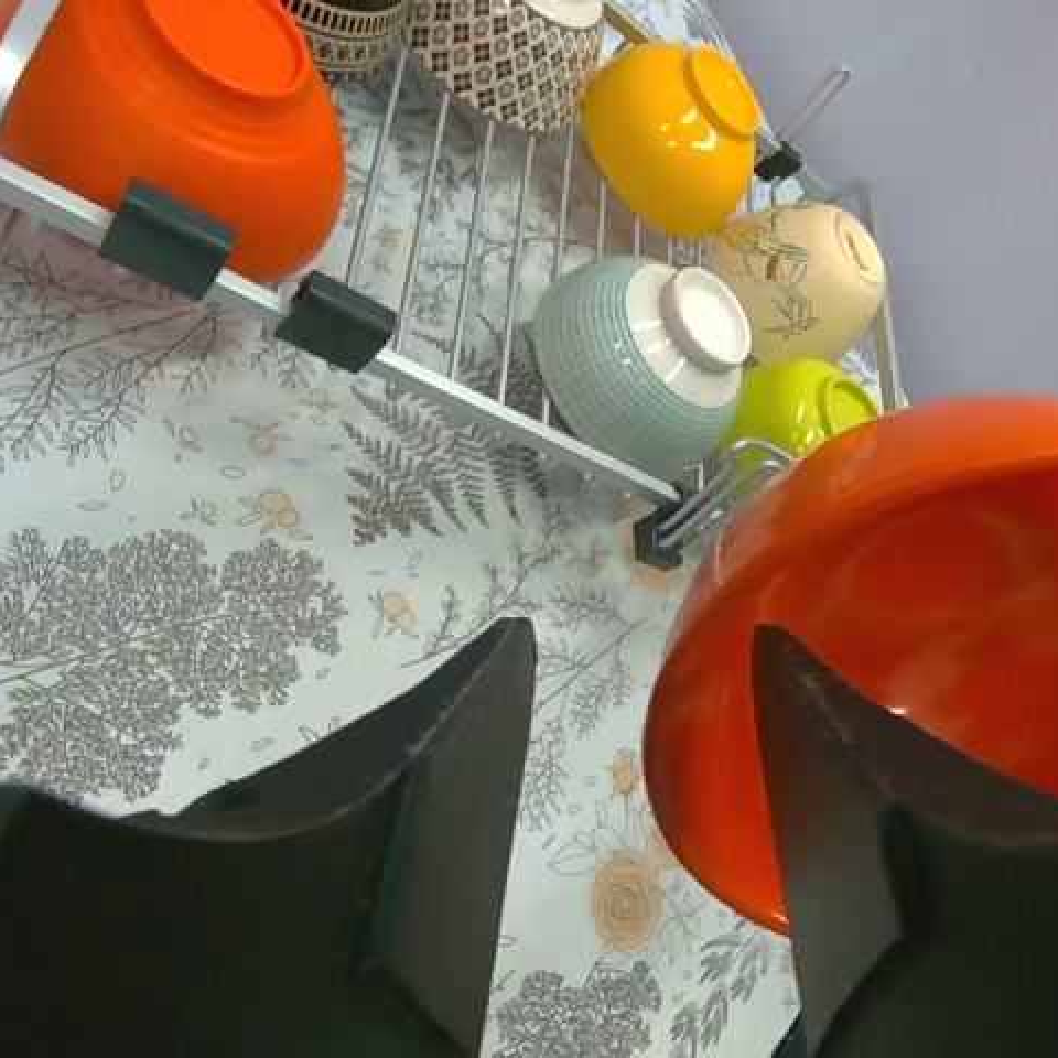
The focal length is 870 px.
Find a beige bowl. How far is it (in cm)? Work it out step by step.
Location: (805, 270)
Edge pixels: (770, 210), (843, 355)
Span in the image = √((843 − 770)² + (355 − 210)²) = 162 px
Actual span ≈ 9.3 cm
Distance = focal length × actual span ÷ span in the image = 870 × 9.3 ÷ 162 = 49.9 cm
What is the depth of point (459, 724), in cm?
9.6
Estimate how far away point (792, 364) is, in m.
0.45
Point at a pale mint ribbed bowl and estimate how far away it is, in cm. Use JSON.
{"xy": [618, 406], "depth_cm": 37.0}
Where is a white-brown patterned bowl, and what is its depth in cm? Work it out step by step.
Location: (516, 56)
Edge pixels: (428, 66), (596, 66)
Span in the image = 596 − 428 = 168 px
Actual span ≈ 8.1 cm
Distance = focal length × actual span ÷ span in the image = 870 × 8.1 ÷ 168 = 41.9 cm
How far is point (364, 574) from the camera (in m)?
0.34
